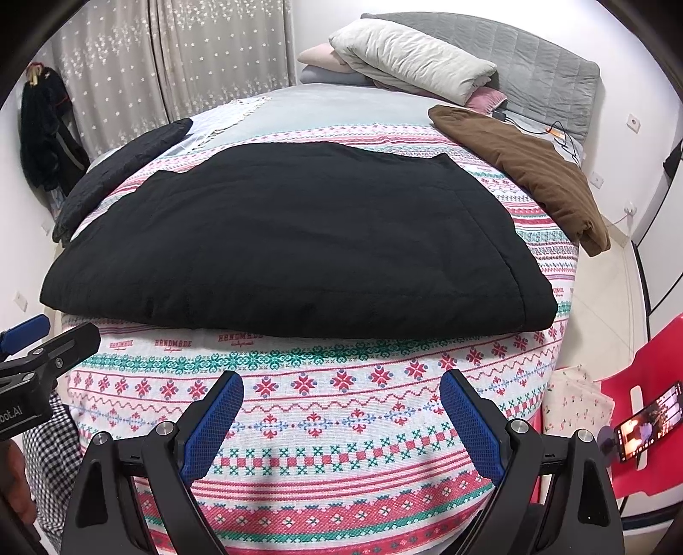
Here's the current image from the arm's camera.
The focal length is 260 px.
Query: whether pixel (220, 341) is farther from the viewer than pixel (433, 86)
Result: No
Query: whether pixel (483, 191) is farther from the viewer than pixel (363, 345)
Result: Yes
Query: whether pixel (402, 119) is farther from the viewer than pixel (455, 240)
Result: Yes
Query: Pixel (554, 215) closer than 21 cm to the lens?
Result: No
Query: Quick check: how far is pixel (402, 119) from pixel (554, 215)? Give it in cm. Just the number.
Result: 54.4
